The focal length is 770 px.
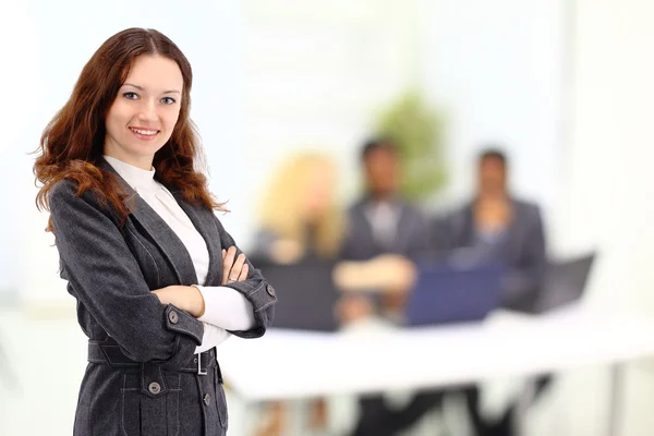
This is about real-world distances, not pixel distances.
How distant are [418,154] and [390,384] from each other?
4.73 metres

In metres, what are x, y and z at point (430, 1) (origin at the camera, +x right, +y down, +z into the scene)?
(0.99, -2.07, 7.41)

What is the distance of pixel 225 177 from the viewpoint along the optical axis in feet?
5.78

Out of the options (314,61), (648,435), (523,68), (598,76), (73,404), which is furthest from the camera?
(314,61)

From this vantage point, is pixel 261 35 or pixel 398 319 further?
pixel 261 35

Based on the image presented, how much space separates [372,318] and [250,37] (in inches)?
166

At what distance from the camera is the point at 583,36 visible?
16.0 feet

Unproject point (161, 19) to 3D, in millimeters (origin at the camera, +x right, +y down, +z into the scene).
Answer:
(-308, -371, 1443)

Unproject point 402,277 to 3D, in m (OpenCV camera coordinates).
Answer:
(0.34, 0.27, 3.49)

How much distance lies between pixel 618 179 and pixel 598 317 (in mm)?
1201

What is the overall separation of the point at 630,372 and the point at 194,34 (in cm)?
322

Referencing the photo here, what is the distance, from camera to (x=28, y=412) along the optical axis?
1.83 metres

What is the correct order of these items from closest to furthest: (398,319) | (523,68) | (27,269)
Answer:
1. (27,269)
2. (398,319)
3. (523,68)

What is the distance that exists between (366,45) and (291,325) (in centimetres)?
525

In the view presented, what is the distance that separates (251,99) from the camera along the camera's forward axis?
6727 mm

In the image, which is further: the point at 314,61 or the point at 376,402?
the point at 314,61

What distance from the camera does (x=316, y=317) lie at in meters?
2.78

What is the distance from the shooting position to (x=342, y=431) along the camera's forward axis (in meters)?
3.09

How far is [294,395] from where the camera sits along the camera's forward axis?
2.23 metres

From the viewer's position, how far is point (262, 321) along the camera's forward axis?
3.20 feet

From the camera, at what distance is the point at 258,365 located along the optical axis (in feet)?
7.79

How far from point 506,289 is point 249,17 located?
4.25 m

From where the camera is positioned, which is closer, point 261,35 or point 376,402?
point 376,402
